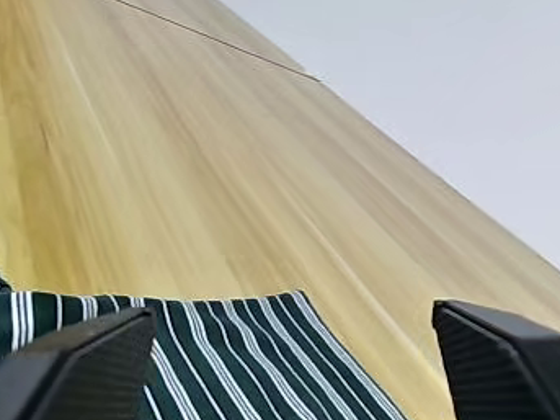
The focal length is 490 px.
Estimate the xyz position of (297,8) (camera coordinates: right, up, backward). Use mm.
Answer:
(35, 369, -960)

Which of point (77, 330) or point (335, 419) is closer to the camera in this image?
point (77, 330)

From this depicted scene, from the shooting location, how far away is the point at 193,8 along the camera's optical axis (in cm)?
98.9

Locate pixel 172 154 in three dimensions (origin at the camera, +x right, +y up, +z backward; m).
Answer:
(-0.095, 0.048, -0.455)

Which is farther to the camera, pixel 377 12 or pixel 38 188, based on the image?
pixel 377 12

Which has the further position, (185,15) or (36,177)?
(185,15)

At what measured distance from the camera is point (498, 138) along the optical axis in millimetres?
678

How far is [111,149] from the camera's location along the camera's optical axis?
41.5 cm

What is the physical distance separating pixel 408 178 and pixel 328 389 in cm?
44.1

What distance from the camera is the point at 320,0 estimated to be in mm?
916

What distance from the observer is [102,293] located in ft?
0.919

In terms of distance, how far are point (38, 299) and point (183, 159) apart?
24.1cm

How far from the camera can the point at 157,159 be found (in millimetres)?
436

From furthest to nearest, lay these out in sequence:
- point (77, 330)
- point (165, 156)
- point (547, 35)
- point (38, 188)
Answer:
point (547, 35) > point (165, 156) > point (38, 188) > point (77, 330)

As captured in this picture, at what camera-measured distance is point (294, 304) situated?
1.114 feet

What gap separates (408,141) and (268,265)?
48.7 cm

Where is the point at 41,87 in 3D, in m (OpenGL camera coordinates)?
(-0.202, 0.103, -0.448)

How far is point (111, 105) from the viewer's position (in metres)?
0.484

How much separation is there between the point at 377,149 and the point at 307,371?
49.9 cm

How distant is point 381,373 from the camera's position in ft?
1.018

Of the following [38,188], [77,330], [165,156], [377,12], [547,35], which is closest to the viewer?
[77,330]

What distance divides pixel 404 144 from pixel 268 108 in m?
0.234

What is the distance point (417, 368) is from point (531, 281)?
0.964 ft
